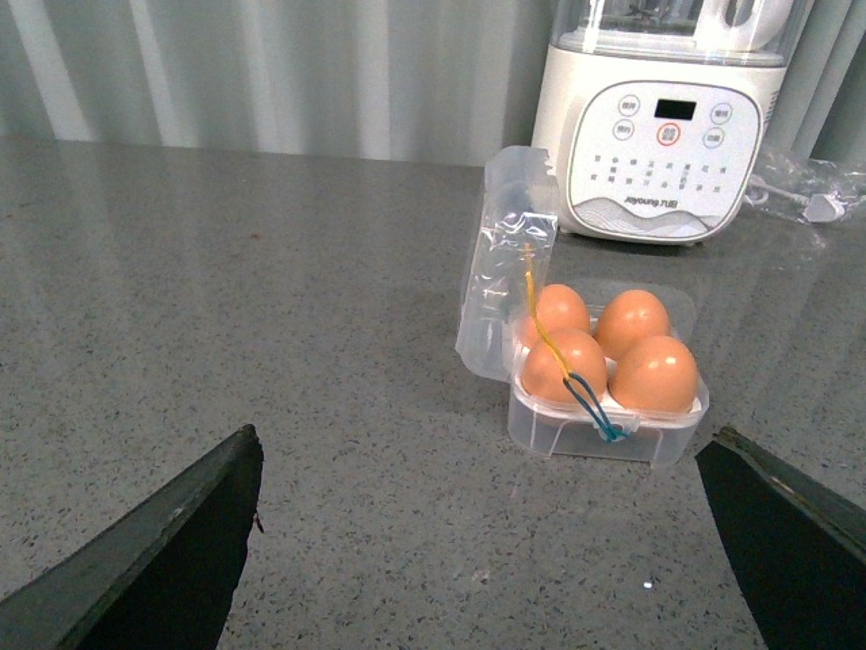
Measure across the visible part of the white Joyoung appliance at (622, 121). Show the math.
Real size ~ 20.0 cm
Opposite edges: (536, 121), (767, 121)
Apparent size = 767 - 536 = 231 px
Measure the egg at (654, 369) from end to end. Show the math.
Real size ~ 3.8 cm
Opposite edges: (651, 409), (658, 336)
Apparent size = sqrt((658 - 651)**2 + (409 - 336)**2) = 73 px
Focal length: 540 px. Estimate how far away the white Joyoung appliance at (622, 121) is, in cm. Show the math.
Depth = focal length * real size / apparent size = 540 * 20.0 / 231 = 46.8 cm
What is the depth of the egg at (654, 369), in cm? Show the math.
Depth = focal length * real size / apparent size = 540 * 3.8 / 73 = 28.1 cm
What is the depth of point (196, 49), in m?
0.709
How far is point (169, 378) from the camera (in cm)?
33.0
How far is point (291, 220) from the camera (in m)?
0.557
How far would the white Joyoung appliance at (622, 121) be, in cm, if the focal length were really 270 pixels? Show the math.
Depth = focal length * real size / apparent size = 270 * 20.0 / 231 = 23.4 cm
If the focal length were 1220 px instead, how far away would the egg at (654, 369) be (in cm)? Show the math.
Depth = focal length * real size / apparent size = 1220 * 3.8 / 73 = 63.5 cm
